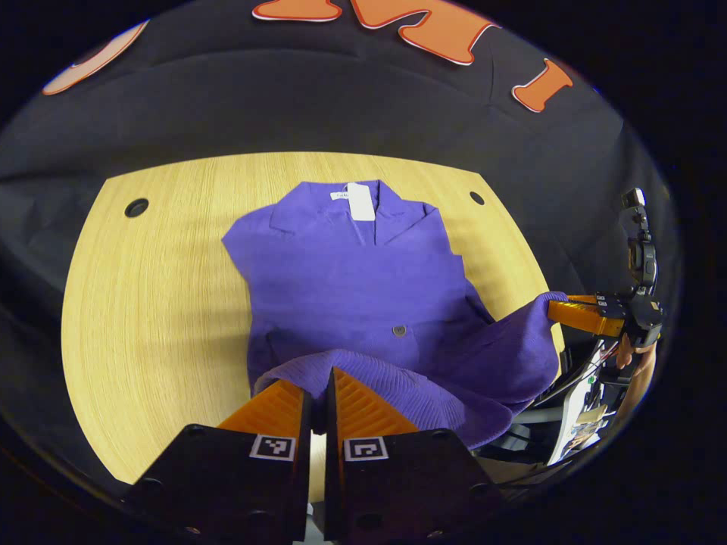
pixel [457, 288] distance to camera (centimetres)	42.7
pixel [236, 135] distance to camera (centimetres)	37.9
pixel [228, 135] distance to camera (centimetres)	37.0
pixel [407, 176] distance to camera (centimetres)	57.9
pixel [126, 228] distance to camera (centimetres)	28.8
pixel [178, 160] distance to camera (centimetres)	37.5
